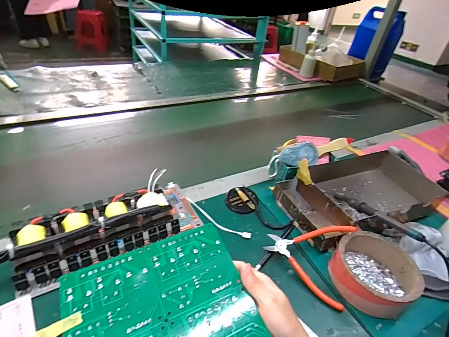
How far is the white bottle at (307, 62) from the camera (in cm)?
127.9
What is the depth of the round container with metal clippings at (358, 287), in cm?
43.7
